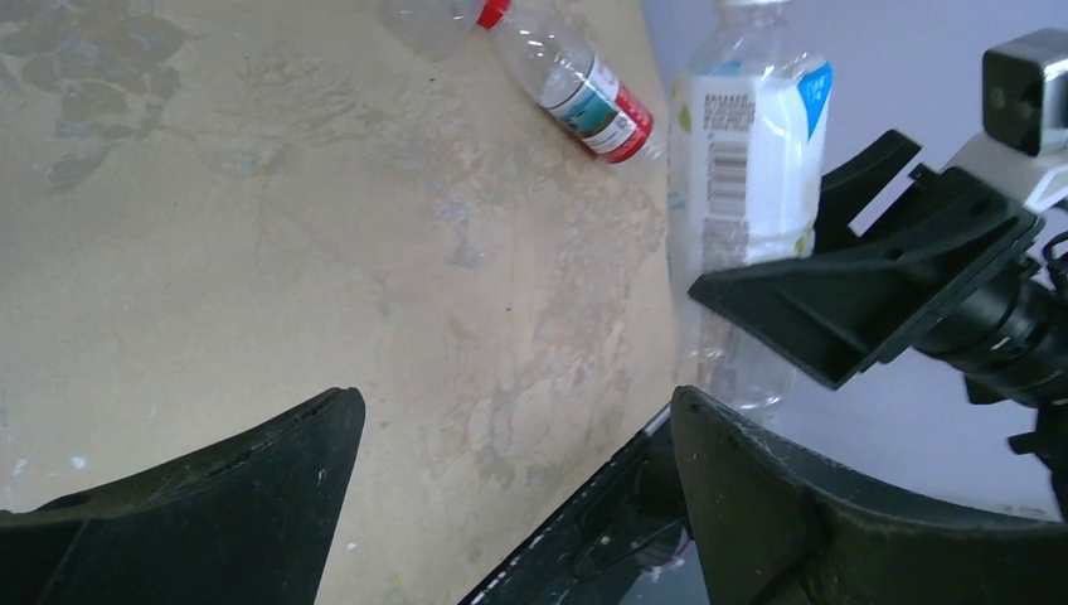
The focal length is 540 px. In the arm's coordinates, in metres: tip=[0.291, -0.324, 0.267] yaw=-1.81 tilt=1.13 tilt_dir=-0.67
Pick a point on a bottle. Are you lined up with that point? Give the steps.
Bottle: at (751, 91)
Going straight down, the gripper lands at: (256, 382)
Offset right in the image ≈ 0.098 m
Offset up in the image ≈ 0.116 m
Image right, in the arm's axes = (cos(yaw), sin(yaw)) = (cos(-1.81), sin(-1.81)) = (-0.237, -0.972)
Image up, in the arm's axes = (-sin(yaw), cos(yaw)) = (0.972, -0.237)
Move = offset right × image right + offset up × image up = 0.098 × (-0.237, -0.972) + 0.116 × (0.972, -0.237) = (0.090, -0.123) m
New position = tip + move = (0.291, -0.324) + (0.090, -0.123) = (0.381, -0.447) m
Distance to move = √(0.090² + (-0.123)²) = 0.152 m
Lined up (within 0.02 m)? 0.152 ≥ 0.02, so no
